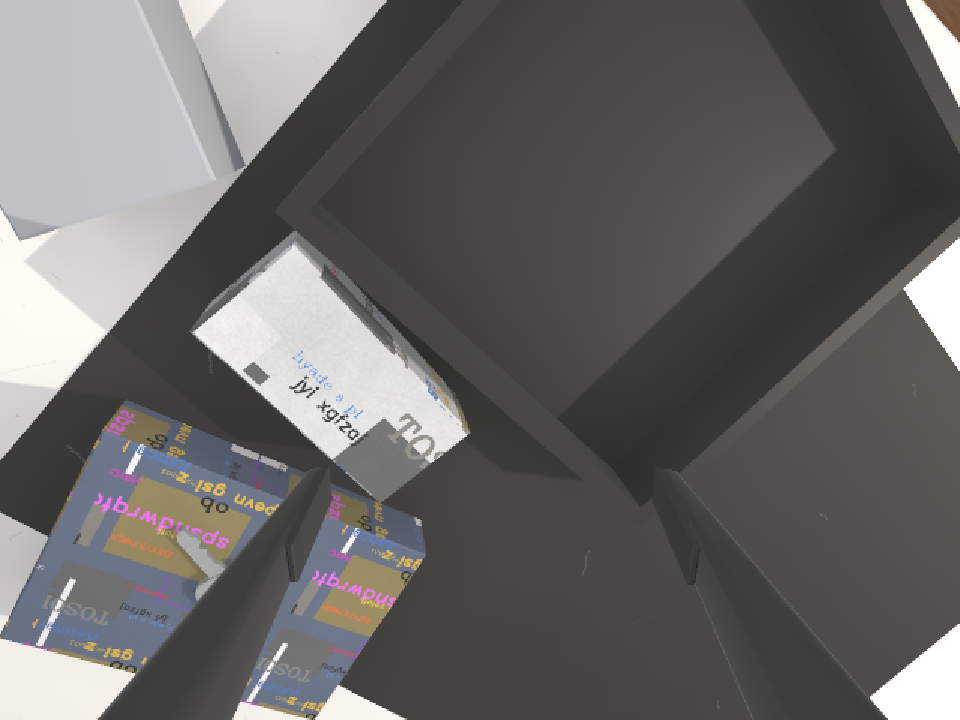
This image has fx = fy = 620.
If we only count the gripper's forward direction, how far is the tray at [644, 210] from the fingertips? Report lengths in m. The tray at [644, 210]: 0.119m.
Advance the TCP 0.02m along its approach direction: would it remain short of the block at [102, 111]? Yep
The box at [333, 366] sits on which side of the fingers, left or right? left
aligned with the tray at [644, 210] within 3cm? Nope
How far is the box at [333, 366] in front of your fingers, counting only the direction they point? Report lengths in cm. Approx. 6.8cm.
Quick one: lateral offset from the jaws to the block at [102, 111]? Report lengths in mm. From here, 87mm left.
